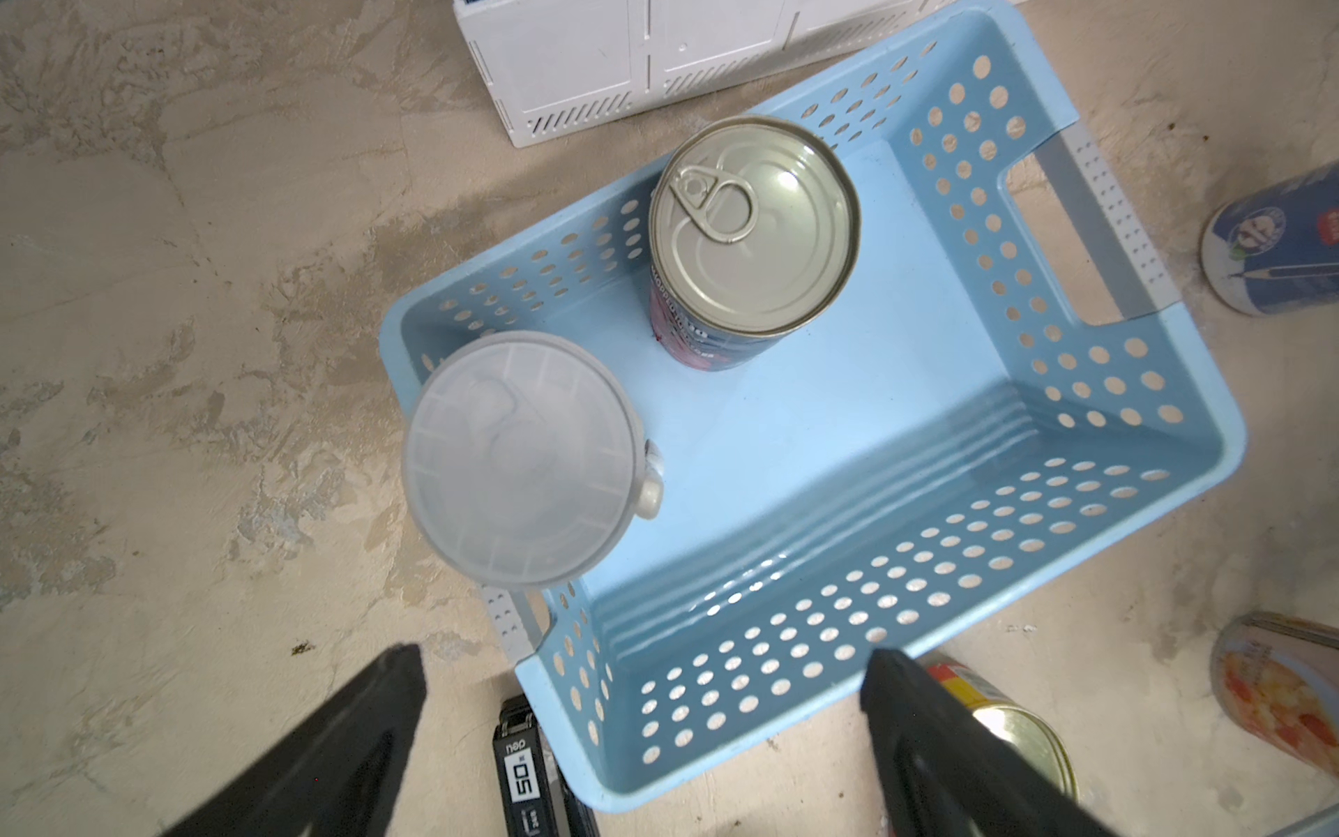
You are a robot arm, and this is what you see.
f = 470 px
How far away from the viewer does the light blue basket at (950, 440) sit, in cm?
26.5 cm.
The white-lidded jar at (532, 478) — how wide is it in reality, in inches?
2.5 in.
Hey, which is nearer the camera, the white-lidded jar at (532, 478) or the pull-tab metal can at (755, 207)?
The white-lidded jar.
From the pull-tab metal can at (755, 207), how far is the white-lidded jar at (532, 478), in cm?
11.2 cm.
